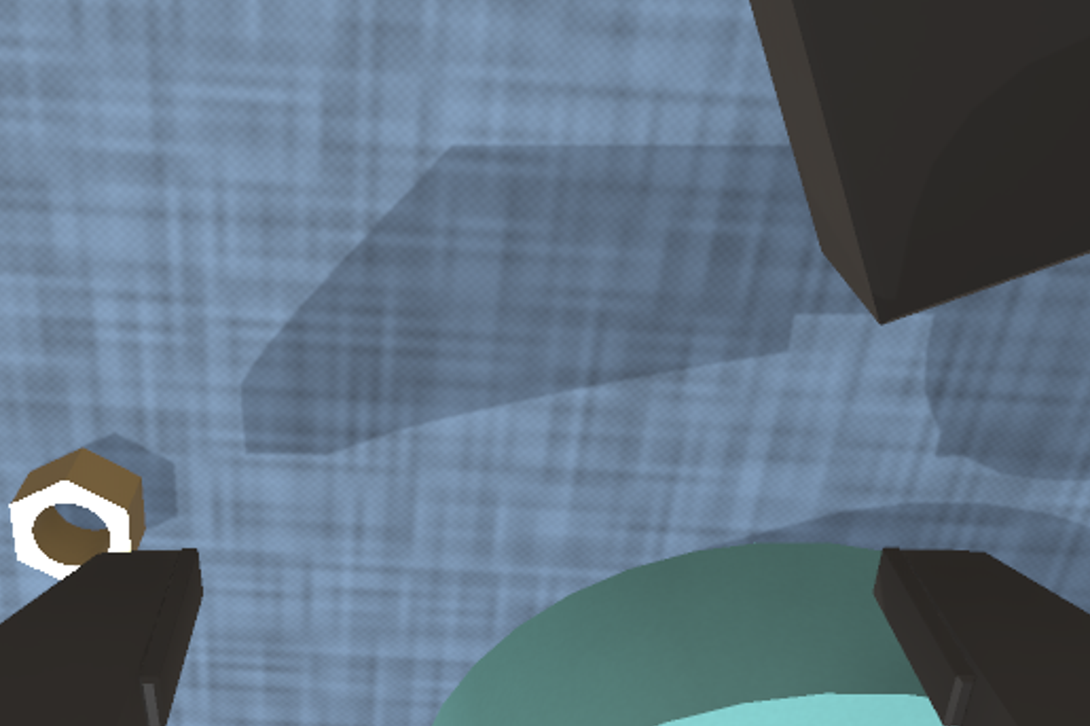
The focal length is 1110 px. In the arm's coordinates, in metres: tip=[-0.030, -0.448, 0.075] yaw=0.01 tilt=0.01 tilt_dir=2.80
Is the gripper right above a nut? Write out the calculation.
Nut: pixel (87, 487)
Spot straight below the gripper: (526, 467)
Offset right in the image ≈ -0.048 m
Offset up in the image ≈ 0.001 m
Image right, in the arm's axes = (cos(yaw), sin(yaw)) = (cos(0.01), sin(0.01)) = (1.000, 0.010)
Image up, in the arm's axes = (-sin(yaw), cos(yaw)) = (-0.010, 1.000)
Move = offset right × image right + offset up × image up = -0.048 × (1.000, 0.010) + 0.001 × (-0.010, 1.000) = (-0.048, 0.001) m
New position = tip + move = (-0.030, -0.448) + (-0.048, 0.001) = (-0.078, -0.447) m
Distance to move = √((-0.048)² + 0.001²) = 0.048 m
Lined up (within 0.02 m)? 0.048 ≥ 0.02, so no
